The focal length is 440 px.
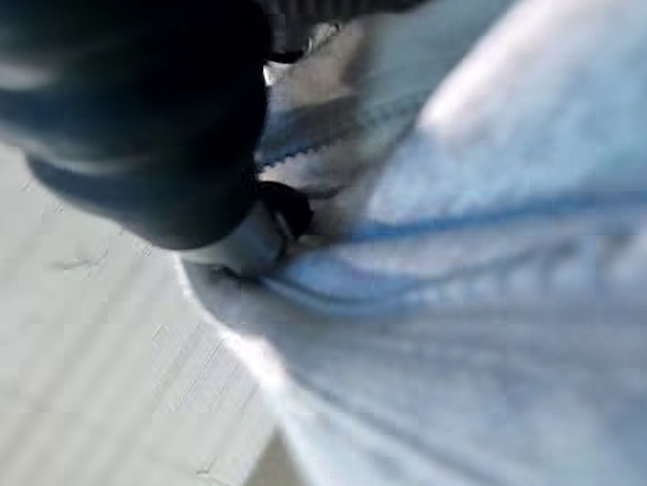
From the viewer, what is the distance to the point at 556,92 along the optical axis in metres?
0.074

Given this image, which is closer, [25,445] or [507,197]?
[507,197]

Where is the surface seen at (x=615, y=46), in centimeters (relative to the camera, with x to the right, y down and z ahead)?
(4.5, -3.0, 6.9)

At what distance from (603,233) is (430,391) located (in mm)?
35

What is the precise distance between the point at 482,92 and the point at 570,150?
1.9 centimetres

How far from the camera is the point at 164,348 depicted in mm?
913

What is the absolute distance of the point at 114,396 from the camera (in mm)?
888

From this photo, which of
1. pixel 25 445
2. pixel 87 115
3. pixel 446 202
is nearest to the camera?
pixel 87 115

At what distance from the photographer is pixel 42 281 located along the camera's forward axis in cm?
82.3

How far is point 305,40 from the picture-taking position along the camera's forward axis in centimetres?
9.3

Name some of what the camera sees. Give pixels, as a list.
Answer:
- blue cloth (552, 241)

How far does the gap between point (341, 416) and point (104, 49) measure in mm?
69

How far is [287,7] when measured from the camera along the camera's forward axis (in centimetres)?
7.7

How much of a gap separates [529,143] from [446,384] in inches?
1.70

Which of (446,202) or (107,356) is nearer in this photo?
(446,202)

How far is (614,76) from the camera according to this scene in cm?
6.8

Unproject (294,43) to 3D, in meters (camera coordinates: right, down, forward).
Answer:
(-0.006, -0.043, 0.093)

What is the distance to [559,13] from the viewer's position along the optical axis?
0.243ft
